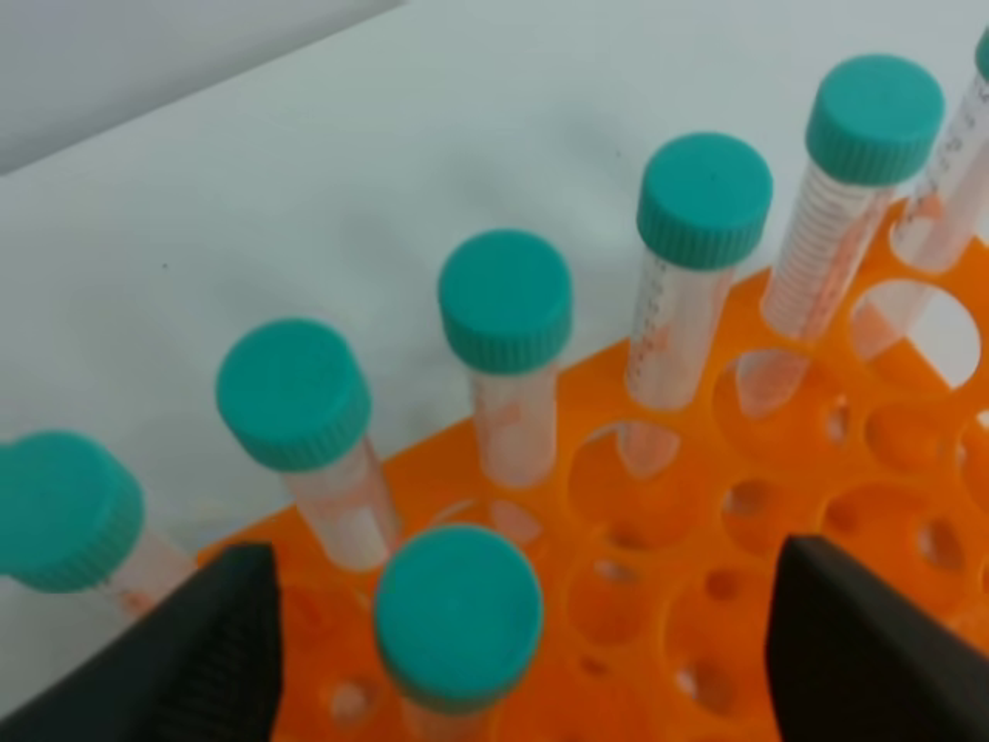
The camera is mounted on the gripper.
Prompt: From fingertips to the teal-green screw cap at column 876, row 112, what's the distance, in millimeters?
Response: Roughly 100 mm

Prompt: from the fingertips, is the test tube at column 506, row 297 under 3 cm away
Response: No

